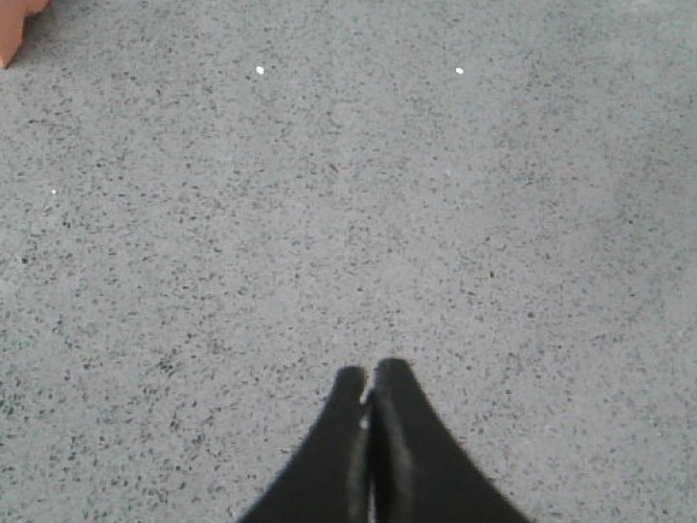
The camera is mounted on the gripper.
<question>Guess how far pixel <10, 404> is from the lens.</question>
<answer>28.6 cm</answer>
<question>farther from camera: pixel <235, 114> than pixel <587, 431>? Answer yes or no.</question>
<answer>Yes</answer>
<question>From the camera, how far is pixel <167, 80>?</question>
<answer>38.8 cm</answer>
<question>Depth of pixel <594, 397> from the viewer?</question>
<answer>31.6 cm</answer>
